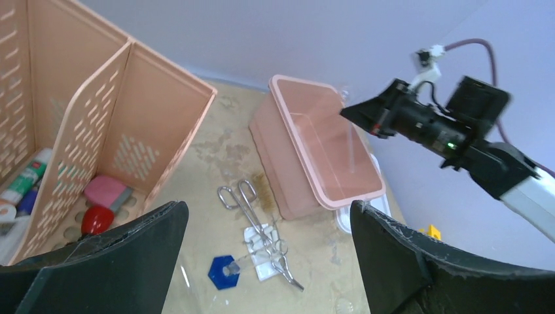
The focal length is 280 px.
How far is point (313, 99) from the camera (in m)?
0.695
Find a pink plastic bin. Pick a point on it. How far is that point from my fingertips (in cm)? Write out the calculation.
Where the fingertips would meet: at (266, 207), depth ≈ 14.8 cm
Pink plastic bin: at (295, 167), depth ≈ 52.9 cm
Forward = object depth - fingertip depth = 52.9 - 14.8 = 38.1 cm
Right of the fingertips ≈ 3.4 cm
Down from the fingertips ≈ -1.1 cm
Distance = sqrt(forward^2 + right^2 + down^2) = sqrt(38.1^2 + 3.4^2 + (-1.1)^2) = 38.3 cm
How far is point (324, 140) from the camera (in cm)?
71.4
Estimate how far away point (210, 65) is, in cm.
65.1
